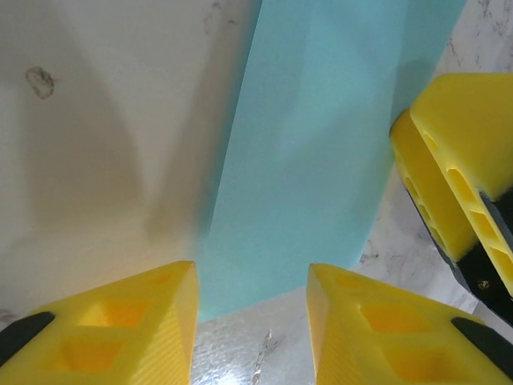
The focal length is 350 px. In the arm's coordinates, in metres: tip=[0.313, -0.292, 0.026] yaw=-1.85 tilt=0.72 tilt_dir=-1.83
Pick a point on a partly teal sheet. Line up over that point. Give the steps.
Partly teal sheet: at (351, 37)
Spot straight below the gripper: (221, 252)
Offset right in the picture ≈ 0.050 m
Offset up in the picture ≈ 0.058 m
Picture right, in the arm's axes = (cos(yaw), sin(yaw)) = (cos(-1.85), sin(-1.85)) = (-0.276, -0.961)
Picture up, in the arm's axes = (-sin(yaw), cos(yaw)) = (0.961, -0.276)
Move = offset right · picture right + offset up · picture up = 0.050 · (-0.276, -0.961) + 0.058 · (0.961, -0.276) = (0.042, -0.064) m
Goal = tip + move = (0.313, -0.292) + (0.042, -0.064) = (0.355, -0.356) m
Distance to move = √(0.042² + (-0.064)²) = 0.077 m
Lined up before moving (within 0.02 m)? 0.077 ≥ 0.02, so no
